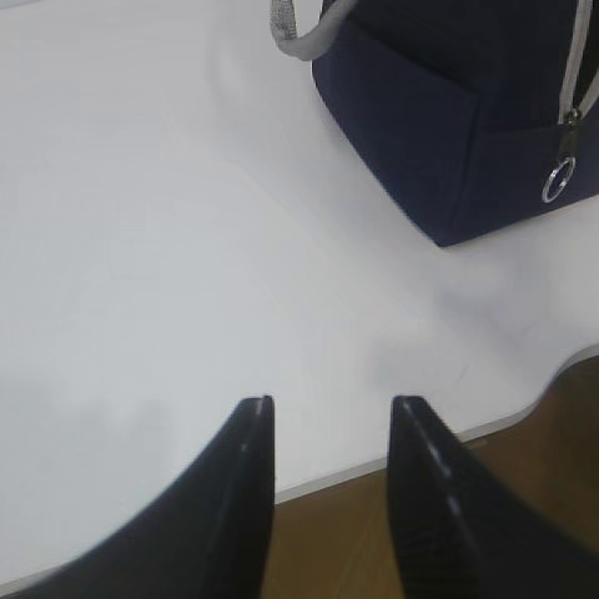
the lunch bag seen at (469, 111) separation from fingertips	259 millimeters
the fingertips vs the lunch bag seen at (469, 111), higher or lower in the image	lower
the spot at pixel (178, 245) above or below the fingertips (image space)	above
